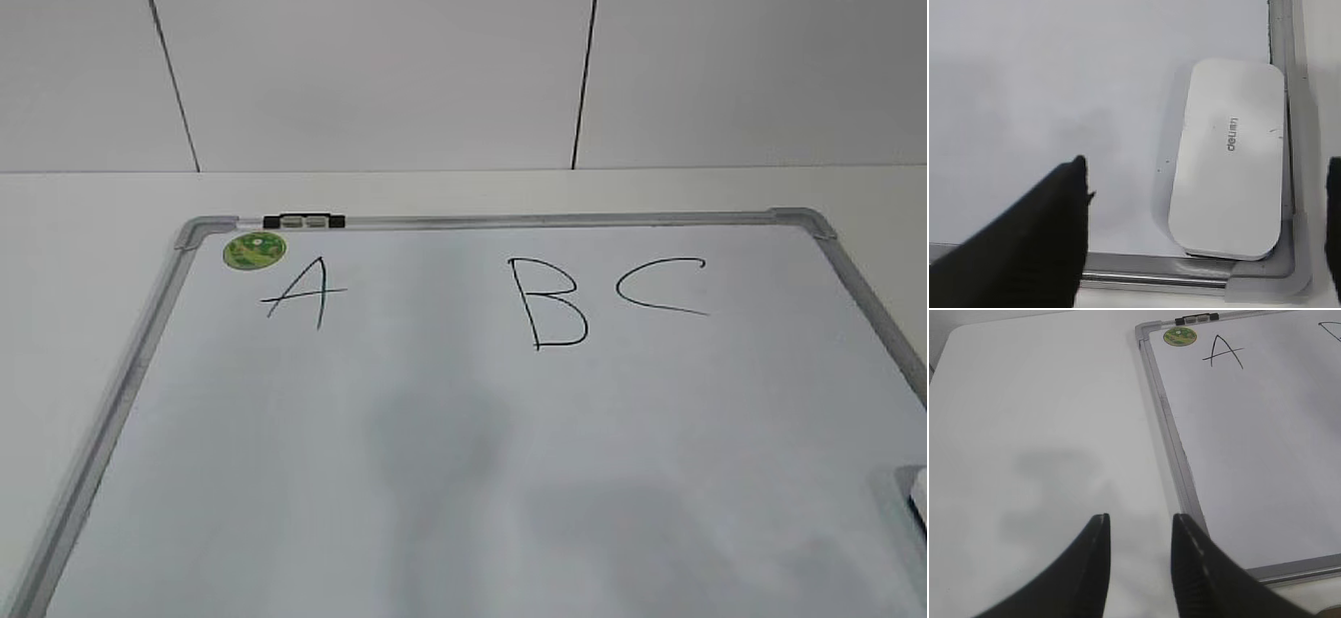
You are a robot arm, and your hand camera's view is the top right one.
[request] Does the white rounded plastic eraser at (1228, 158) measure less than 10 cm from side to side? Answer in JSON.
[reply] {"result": true}
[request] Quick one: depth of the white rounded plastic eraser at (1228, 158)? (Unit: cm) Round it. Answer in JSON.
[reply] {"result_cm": 30}
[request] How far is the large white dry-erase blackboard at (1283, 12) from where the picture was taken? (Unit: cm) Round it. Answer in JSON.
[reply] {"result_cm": 42}
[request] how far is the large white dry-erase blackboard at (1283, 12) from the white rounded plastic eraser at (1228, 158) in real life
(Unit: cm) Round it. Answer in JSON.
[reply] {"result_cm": 17}
